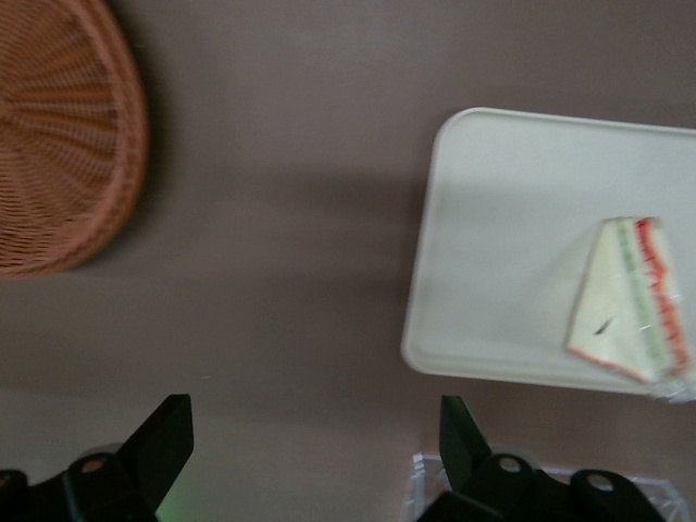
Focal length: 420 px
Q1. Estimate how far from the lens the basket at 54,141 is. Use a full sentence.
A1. Relative to the camera, the basket at 54,141 sits at a depth of 37.2 centimetres.

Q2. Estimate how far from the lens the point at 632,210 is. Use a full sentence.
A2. Relative to the camera, the point at 632,210 sits at a depth of 38.5 centimetres.

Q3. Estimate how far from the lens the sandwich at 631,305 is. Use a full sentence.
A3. Relative to the camera, the sandwich at 631,305 sits at a depth of 35.7 centimetres.

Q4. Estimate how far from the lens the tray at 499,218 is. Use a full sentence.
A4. Relative to the camera, the tray at 499,218 sits at a depth of 39.3 centimetres.

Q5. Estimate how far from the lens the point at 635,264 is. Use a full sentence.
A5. Relative to the camera, the point at 635,264 sits at a depth of 36.6 centimetres.

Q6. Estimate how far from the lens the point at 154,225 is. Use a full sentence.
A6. Relative to the camera, the point at 154,225 sits at a depth of 41.0 centimetres.

